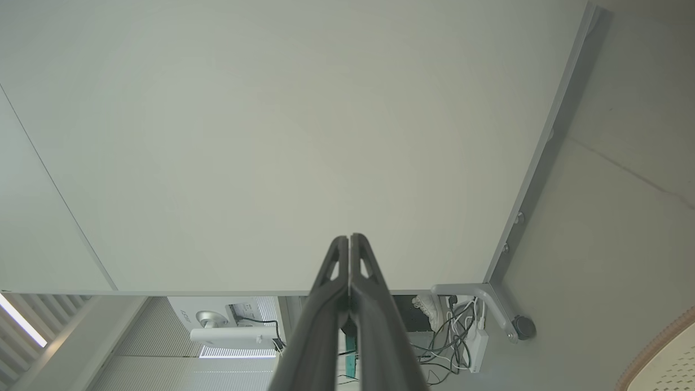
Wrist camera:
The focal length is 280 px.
* **nearer the camera, the point at x=260, y=295 or the point at x=176, y=40:** The point at x=176, y=40.
* **deeper of the point at x=55, y=44 and the point at x=225, y=369:** The point at x=225, y=369.
* **the point at x=630, y=219 distance to camera:** 50.8 centimeters.
* **distance the point at x=176, y=40 to the point at x=409, y=275:** 82.7 centimeters.
* **lens-to-point at x=409, y=275 distance:** 86.3 centimeters.
* **the point at x=630, y=219 / the point at x=55, y=44 distance:** 116.4 centimeters.
